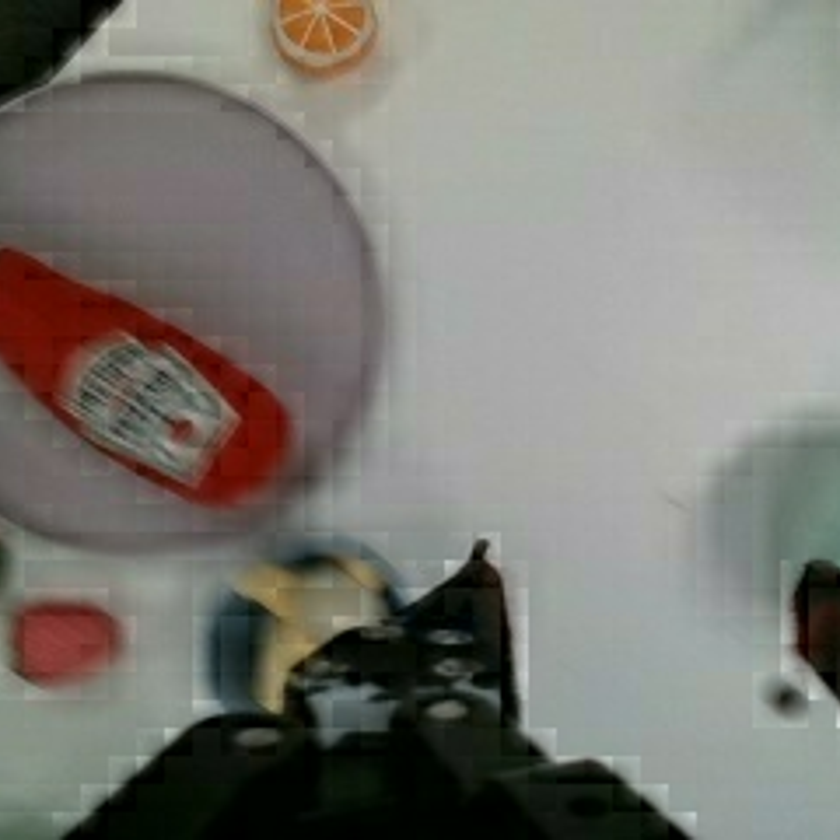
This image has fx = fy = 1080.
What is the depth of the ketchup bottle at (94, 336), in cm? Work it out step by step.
True size ≈ 6.1 cm
Edges: (52, 406), (117, 298)
Size in the image = √((117 − 52)² + (406 − 298)²) = 126 px
Distance = focal length × true size / size in the image = 1080 × 6.1 / 126 = 52.3 cm
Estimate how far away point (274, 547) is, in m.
0.580
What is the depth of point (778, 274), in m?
0.584
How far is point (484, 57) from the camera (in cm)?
57.8
